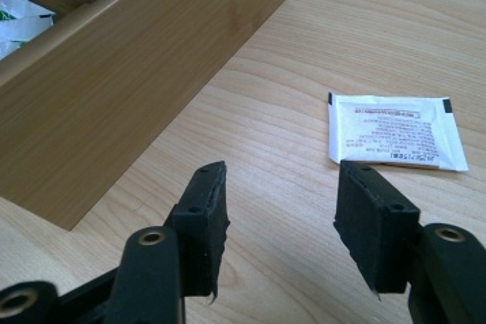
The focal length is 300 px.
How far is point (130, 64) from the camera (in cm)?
13.9
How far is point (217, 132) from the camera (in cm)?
17.6
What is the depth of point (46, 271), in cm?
14.0
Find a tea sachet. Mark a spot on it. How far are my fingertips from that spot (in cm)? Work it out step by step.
Where the fingertips would meet: at (281, 180), depth: about 11.2 cm
Tea sachet: at (394, 130), depth: about 15.8 cm
Forward = object depth - fingertip depth = 15.8 - 11.2 = 4.6 cm
Right of the fingertips: about 6.4 cm
Down from the fingertips: about -2.4 cm
Straight-line distance = sqrt(forward^2 + right^2 + down^2) = sqrt(4.6^2 + 6.4^2 + (-2.4)^2) = 8.2 cm
